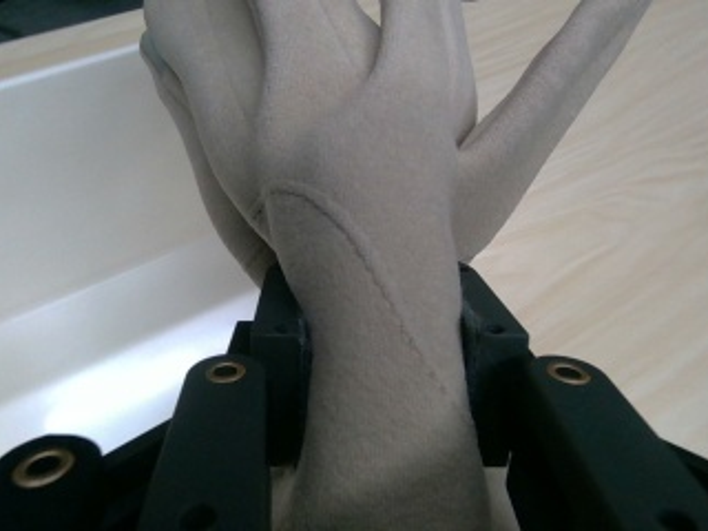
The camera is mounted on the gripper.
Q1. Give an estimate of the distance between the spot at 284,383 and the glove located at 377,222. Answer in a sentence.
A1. The direct distance between the spot at 284,383 and the glove located at 377,222 works out to 32 mm.

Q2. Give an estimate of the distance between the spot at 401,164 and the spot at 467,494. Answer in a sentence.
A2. The direct distance between the spot at 401,164 and the spot at 467,494 works out to 57 mm.

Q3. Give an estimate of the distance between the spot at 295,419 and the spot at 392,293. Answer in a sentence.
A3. The direct distance between the spot at 295,419 and the spot at 392,293 works out to 27 mm.

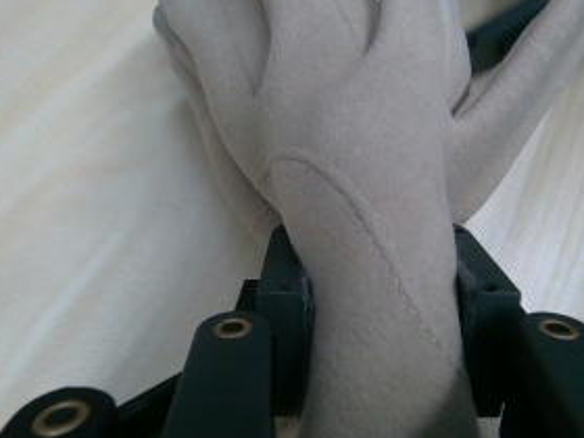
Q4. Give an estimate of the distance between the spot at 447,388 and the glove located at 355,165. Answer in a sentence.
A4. The direct distance between the spot at 447,388 and the glove located at 355,165 works out to 43 mm.

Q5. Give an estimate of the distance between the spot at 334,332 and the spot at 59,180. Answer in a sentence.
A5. The direct distance between the spot at 334,332 and the spot at 59,180 works out to 125 mm.

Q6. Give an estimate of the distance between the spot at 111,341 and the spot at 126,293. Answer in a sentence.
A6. The direct distance between the spot at 111,341 and the spot at 126,293 works out to 15 mm.

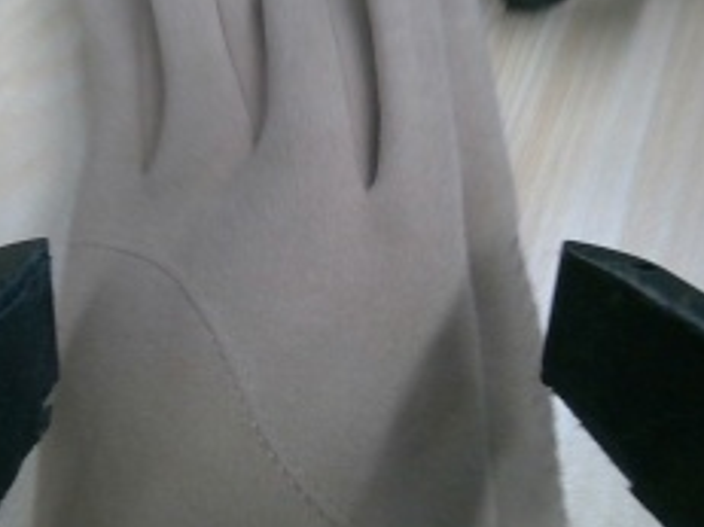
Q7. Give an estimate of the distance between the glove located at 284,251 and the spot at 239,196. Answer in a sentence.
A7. The direct distance between the glove located at 284,251 and the spot at 239,196 works out to 17 mm.

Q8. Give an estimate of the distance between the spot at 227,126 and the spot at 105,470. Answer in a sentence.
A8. The direct distance between the spot at 227,126 and the spot at 105,470 works out to 85 mm.

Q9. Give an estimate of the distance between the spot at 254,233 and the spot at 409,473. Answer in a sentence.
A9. The direct distance between the spot at 254,233 and the spot at 409,473 works out to 56 mm.

